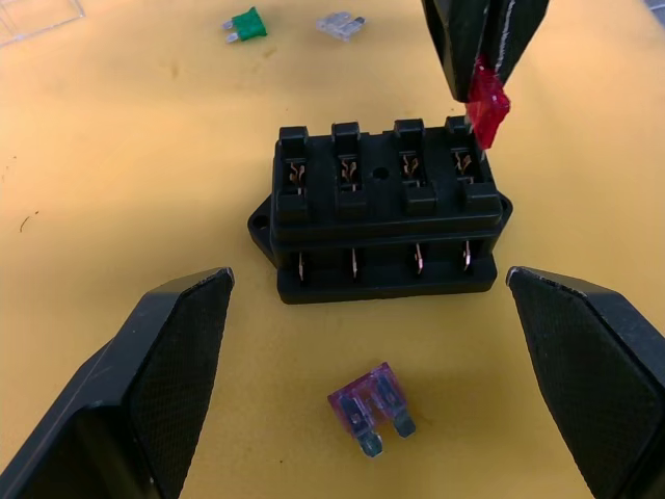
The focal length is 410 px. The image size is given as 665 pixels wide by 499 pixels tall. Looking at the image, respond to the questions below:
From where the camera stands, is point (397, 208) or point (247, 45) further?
point (247, 45)

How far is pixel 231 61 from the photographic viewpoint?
0.630ft

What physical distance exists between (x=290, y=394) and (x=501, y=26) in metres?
0.106

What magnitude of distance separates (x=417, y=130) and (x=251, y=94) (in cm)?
9.3

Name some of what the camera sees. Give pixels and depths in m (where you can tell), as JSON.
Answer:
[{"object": "green fuse", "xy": [246, 25], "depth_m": 0.196}, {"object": "purple fuse", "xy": [372, 406], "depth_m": 0.109}, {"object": "black fuse box", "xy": [382, 212], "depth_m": 0.113}, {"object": "clear fuse", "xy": [341, 23]}]

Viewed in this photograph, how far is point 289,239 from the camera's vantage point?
114mm

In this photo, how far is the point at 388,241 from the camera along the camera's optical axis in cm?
11.5

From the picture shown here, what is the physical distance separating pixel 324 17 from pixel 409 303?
15.3 centimetres

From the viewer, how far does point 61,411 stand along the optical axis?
0.179 ft

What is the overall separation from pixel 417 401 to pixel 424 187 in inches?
2.32

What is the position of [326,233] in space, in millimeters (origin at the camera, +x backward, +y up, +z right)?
(-113, 3, -1)

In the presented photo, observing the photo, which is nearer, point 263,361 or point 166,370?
point 166,370

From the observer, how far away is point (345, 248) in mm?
116

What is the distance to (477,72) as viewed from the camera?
0.305 feet

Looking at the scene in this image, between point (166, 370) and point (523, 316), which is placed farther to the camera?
point (523, 316)

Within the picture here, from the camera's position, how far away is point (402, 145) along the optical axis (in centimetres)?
12.0

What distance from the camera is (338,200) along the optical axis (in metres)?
0.111

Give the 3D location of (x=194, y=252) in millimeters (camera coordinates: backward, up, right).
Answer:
(-142, -2, -48)
